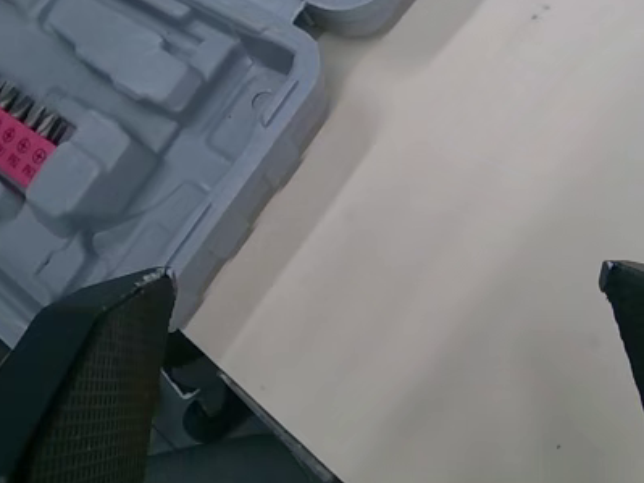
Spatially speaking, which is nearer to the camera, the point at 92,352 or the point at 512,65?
the point at 92,352

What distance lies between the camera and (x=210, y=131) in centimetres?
19.2

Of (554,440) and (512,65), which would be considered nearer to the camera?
(554,440)

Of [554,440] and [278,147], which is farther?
[278,147]

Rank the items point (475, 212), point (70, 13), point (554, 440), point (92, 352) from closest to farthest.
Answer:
point (92, 352) < point (554, 440) < point (475, 212) < point (70, 13)

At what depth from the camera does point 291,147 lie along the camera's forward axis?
18.0 cm

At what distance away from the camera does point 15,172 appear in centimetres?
19.6

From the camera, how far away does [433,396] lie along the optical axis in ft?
0.531

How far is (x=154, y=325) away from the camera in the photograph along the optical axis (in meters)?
0.093

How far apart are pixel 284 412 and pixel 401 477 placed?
34 millimetres

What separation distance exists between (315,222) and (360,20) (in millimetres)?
61

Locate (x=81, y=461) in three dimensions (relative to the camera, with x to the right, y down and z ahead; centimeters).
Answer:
(-2.5, 2.3, 6.6)

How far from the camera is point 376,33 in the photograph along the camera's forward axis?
197 mm

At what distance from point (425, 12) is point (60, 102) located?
0.123 m

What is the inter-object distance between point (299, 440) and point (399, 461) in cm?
2.7

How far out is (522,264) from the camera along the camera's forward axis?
0.542 feet

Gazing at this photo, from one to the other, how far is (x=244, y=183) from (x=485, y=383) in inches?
3.17

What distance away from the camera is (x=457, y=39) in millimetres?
189

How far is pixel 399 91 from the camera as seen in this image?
0.619 ft

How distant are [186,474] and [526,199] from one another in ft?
0.666

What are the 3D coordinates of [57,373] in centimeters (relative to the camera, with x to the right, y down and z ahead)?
(-2.7, 1.4, 6.5)

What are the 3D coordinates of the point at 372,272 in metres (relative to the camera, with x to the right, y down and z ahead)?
(0.014, 0.008, 0.175)

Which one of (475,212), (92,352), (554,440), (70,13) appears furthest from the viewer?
(70,13)
